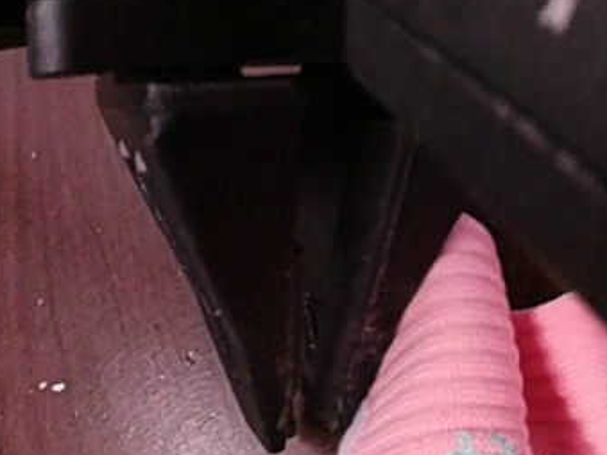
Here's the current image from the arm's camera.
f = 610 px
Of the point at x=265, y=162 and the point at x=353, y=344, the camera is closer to the point at x=265, y=162.
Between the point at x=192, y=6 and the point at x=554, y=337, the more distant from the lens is the point at x=554, y=337.
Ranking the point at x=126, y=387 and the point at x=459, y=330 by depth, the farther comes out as the point at x=126, y=387.
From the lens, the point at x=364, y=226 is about 9.5 centimeters away.
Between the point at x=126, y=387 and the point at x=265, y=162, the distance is 10.4 centimeters.
